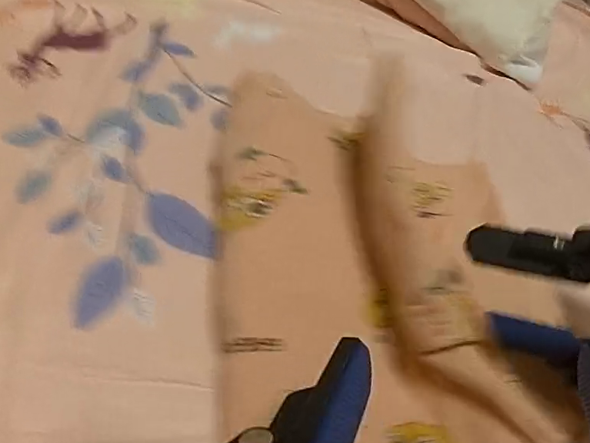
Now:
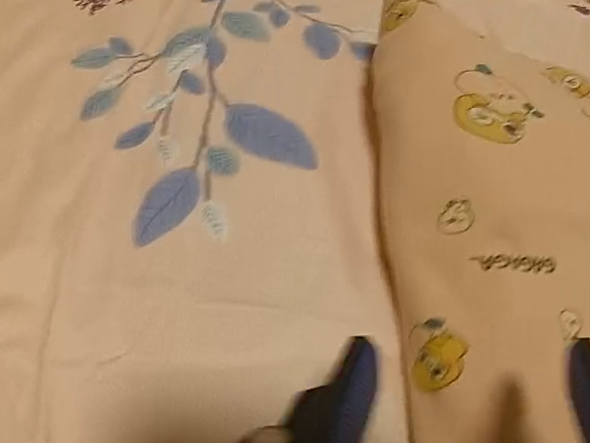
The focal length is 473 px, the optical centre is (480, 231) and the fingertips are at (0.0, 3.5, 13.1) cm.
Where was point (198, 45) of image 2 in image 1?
[119, 128]
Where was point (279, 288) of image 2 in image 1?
[198, 369]
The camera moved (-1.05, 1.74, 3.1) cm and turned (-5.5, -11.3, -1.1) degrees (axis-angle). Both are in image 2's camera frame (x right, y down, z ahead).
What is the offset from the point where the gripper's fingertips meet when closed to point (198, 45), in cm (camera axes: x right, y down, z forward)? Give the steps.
Match in image 1: (119, 128)
Lens distortion: too large to triangulate
Depth ≈ 21.6 cm
Right of the camera ≈ -15.8 cm
Down from the camera ≈ -10.5 cm
From the fingertips = (right, down, depth) − fingertips = (-15.8, -10.5, 21.6) − (0.0, 3.5, 13.1) = (-15.8, -14.0, 8.5) cm
Between the fingers? no
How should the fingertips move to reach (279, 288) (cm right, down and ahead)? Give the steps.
Match in image 1: (198, 369)
Lens distortion: too large to triangulate
Depth ≈ 15.7 cm
Right of the camera ≈ -7.1 cm
Down from the camera ≈ 2.0 cm
From the fingertips = (right, down, depth) − fingertips = (-7.1, 2.0, 15.7) − (0.0, 3.5, 13.1) = (-7.1, -1.5, 2.6) cm
Between the fingers? no
